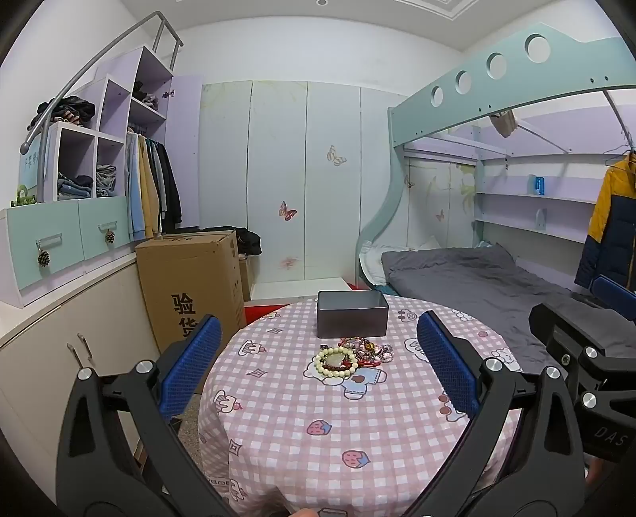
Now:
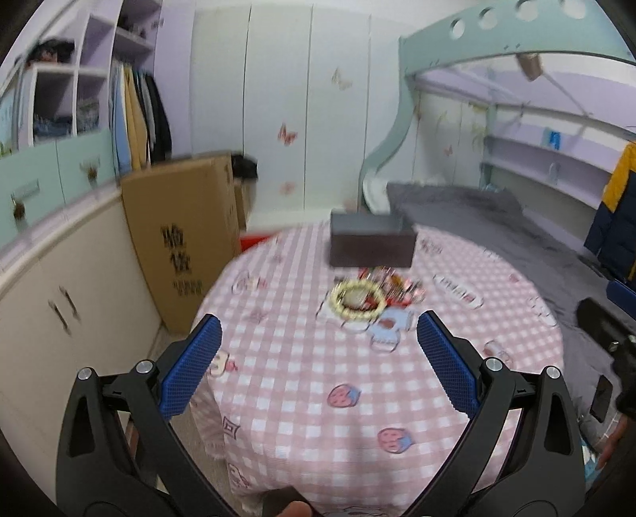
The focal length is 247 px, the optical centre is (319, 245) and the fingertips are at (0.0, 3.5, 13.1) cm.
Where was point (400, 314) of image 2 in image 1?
[369, 372]
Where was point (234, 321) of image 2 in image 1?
[240, 376]
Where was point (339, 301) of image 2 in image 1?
[322, 362]
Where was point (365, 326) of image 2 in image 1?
[341, 381]
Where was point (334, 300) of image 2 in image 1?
[317, 362]
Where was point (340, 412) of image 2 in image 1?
[315, 438]
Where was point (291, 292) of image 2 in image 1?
[285, 356]
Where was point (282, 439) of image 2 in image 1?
[272, 454]
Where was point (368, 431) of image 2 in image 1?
[335, 452]
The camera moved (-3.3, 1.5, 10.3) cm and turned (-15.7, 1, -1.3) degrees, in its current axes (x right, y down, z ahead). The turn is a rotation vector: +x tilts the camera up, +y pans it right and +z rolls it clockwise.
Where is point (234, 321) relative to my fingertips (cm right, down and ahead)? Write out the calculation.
Match in image 1: (240, 376)
Lens distortion: too large to triangulate
Depth ≈ 28.6 cm
Right of the camera ≈ -10.7 cm
Down from the camera ≈ 9.6 cm
From the fingertips = (right, down, depth) − fingertips = (-10.7, 9.6, 28.6) − (0.0, 3.5, 13.1) = (-10.7, 6.1, 15.5) cm
Between the fingers? no
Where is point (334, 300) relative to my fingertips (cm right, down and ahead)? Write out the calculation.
Match in image 1: (317, 362)
Lens distortion: small
With the camera's turn undone = (317, 362) rotated by (15.7, -1, 1.3) degrees = (311, 287)
Disparity in x = 311 − 334 = -23 px
Pixels from centre = 311 − 319 = -8 px
Depth = (focal length × move right − pixels from centre × move ahead) ÷ disparity = (247 × (-3.3) − (-8) × 10.3) ÷ (-23) = (-815.1 − (-82.4)) ÷ (-23) = -732.7 ÷ (-23) = 31.9 cm
Right of the camera = (x − centre x) × depth ÷ focal length = (334 − 319) × 31.9 ÷ 247 = 1.9 cm
Down from the camera = (y − centre y) × depth ÷ focal length = (300 − 245) × 31.9 ÷ 247 = 7.1 cm
From the fingertips = (right, down, depth) − fingertips = (1.9, 7.1, 31.9) − (0.0, 3.5, 13.1) = (1.9, 3.6, 18.8) cm
Between the fingers? no
